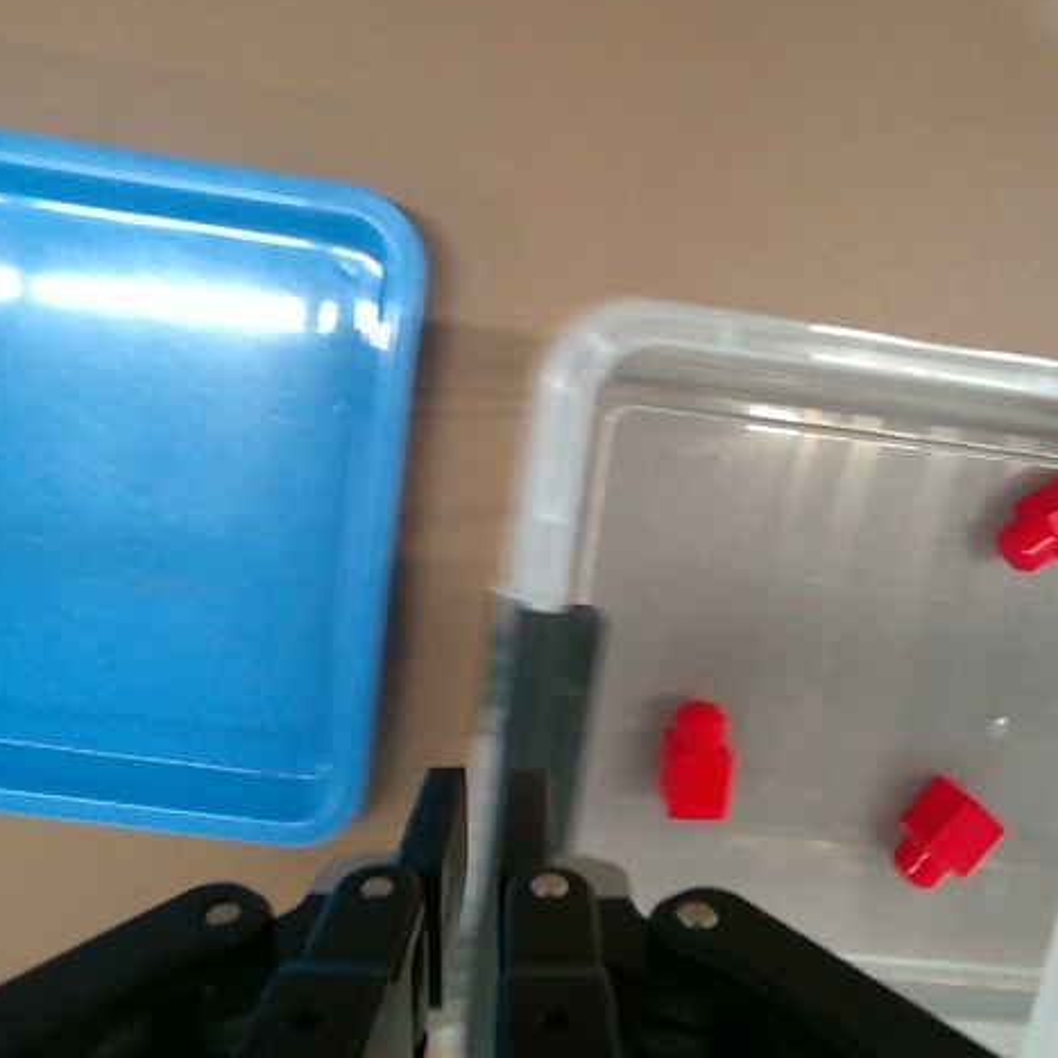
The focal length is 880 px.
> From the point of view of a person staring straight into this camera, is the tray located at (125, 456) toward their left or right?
Right
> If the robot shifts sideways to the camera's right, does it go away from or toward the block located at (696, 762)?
Toward
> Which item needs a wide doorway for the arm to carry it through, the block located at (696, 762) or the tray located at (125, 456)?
The tray
